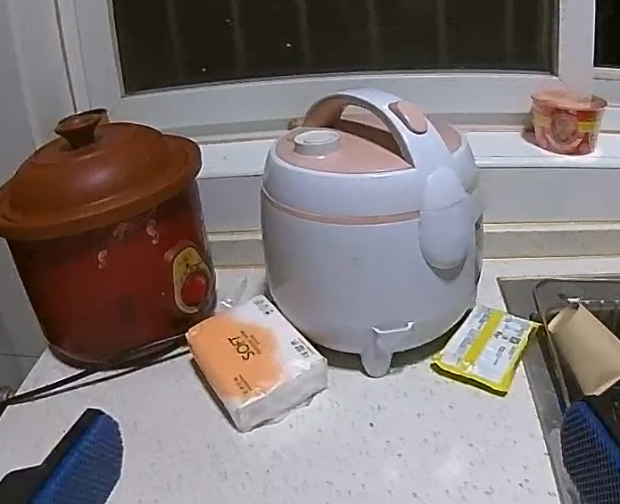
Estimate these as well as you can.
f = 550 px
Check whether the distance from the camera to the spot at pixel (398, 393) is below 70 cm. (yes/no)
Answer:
yes
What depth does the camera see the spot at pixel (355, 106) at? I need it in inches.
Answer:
approximately 18.2 in
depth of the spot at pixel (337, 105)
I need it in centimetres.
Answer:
approximately 47.4 cm
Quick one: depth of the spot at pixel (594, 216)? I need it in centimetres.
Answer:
approximately 61.7 cm
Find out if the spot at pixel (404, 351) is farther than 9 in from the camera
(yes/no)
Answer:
yes
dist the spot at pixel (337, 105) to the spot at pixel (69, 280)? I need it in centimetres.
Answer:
approximately 28.8 cm
